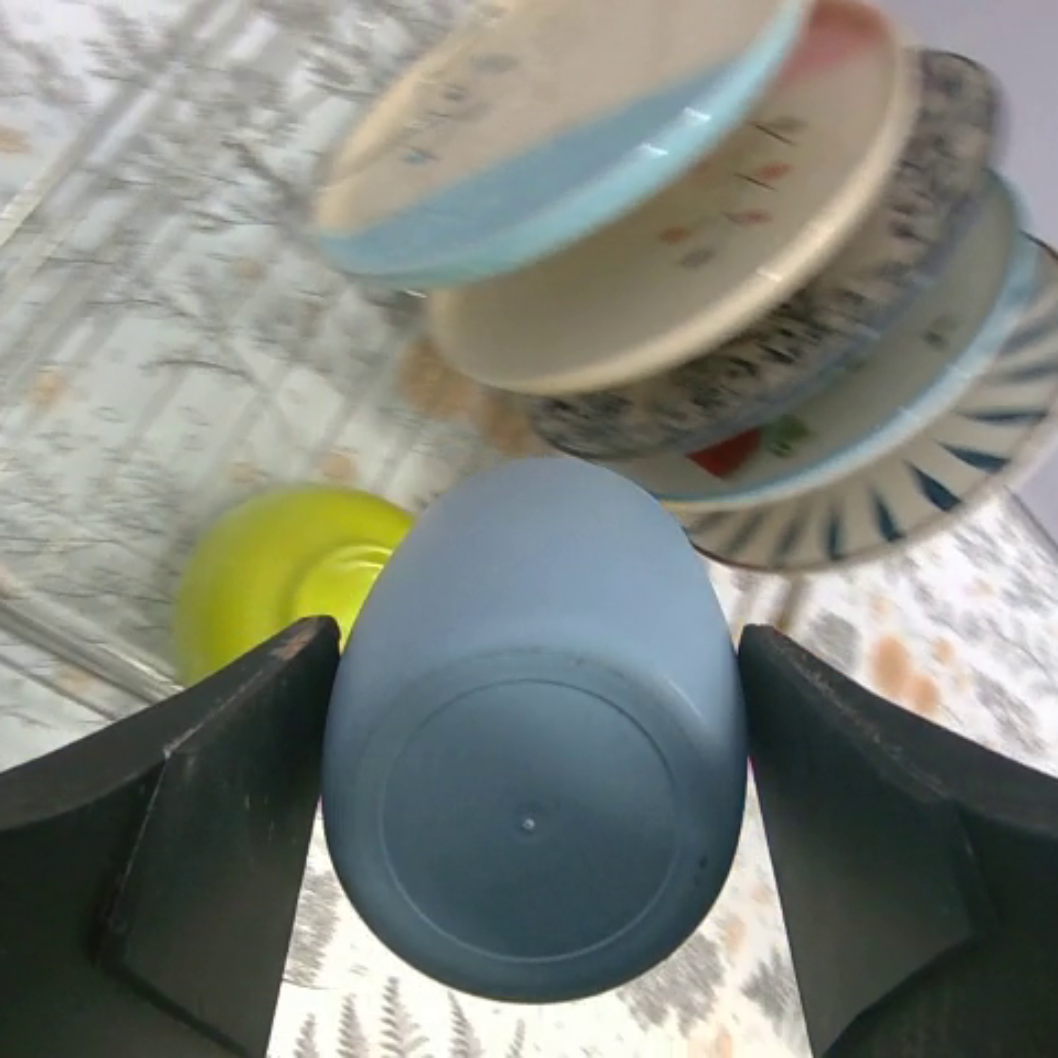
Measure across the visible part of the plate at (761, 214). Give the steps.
True size ≈ 18.1 cm
Edge pixels: (492, 384), (918, 62)
Apparent size = √((918 − 492)² + (384 − 62)²) = 534 px
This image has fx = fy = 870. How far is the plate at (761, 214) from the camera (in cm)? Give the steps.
Depth = focal length × true size ÷ apparent size = 870 × 18.1 ÷ 534 = 29.5 cm
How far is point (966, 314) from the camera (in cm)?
31.7
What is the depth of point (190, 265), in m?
0.36
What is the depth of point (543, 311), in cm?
32.8
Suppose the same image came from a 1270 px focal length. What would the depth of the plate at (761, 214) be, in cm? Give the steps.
Depth = focal length × true size ÷ apparent size = 1270 × 18.1 ÷ 534 = 43.0 cm
